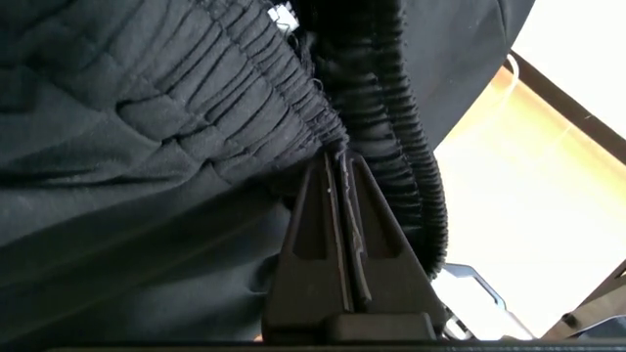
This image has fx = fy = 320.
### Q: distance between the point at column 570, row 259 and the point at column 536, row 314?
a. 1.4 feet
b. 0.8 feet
b

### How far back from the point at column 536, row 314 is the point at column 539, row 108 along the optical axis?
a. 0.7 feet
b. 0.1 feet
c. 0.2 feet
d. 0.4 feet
a

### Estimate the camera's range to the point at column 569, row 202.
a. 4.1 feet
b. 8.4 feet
a

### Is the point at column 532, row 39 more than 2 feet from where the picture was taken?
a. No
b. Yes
b

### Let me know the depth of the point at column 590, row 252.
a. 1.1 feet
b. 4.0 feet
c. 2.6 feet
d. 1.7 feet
b

